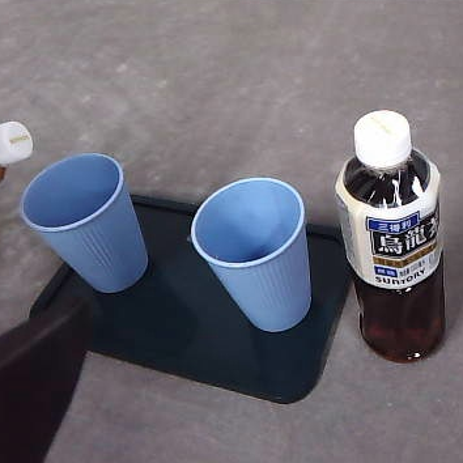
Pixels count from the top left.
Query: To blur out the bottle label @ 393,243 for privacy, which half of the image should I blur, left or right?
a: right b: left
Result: a: right
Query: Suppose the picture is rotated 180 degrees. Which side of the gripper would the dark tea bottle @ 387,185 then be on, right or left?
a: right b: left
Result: b: left
